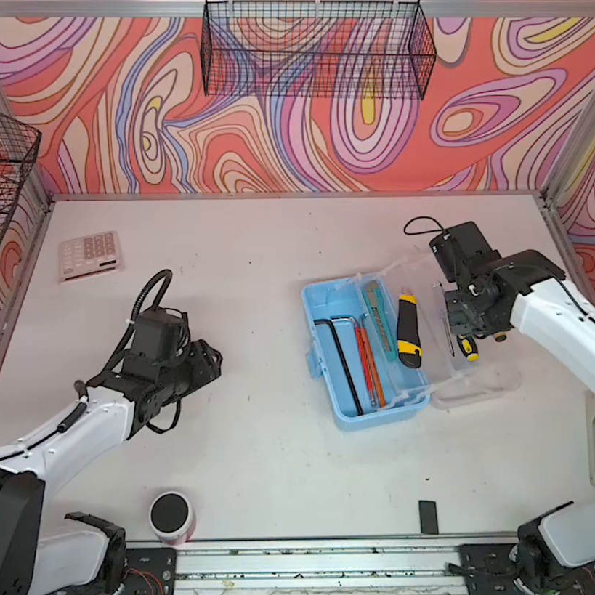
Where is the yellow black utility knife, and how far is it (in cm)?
(410, 354), 88.6 cm
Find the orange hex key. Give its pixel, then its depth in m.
(377, 381), 0.936 m
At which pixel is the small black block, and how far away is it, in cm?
(428, 519), 79.5 cm
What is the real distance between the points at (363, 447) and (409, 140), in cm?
66.1
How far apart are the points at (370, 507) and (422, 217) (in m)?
0.457
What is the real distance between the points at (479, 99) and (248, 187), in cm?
53.9
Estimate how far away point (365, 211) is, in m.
1.230
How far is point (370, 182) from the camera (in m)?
1.262
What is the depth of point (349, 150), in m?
1.203
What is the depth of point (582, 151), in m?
1.168
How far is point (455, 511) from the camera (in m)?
0.806
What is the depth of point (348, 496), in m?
0.824
